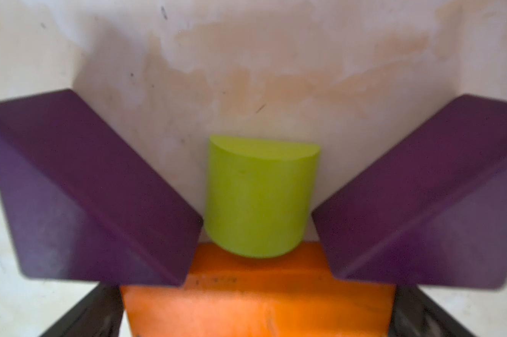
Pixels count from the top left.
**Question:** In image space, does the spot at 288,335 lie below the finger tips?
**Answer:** yes

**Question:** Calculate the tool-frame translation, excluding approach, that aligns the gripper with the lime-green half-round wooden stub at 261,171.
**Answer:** right by 0.4 cm, then up by 5.1 cm

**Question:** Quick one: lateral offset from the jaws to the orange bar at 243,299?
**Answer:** left by 0.1 cm

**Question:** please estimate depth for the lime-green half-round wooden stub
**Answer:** 6.8 cm

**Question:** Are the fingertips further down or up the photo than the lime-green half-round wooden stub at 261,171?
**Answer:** down

